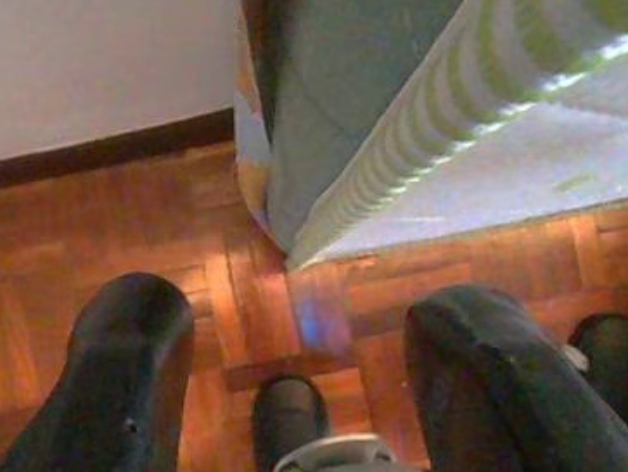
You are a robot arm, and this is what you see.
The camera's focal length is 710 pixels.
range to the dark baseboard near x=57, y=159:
627 mm
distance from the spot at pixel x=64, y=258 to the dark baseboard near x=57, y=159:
94 mm
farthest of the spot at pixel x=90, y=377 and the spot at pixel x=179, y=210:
the spot at pixel x=179, y=210
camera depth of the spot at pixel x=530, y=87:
91 mm
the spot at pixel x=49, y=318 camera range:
647 mm
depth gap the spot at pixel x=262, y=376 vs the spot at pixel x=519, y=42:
571 mm
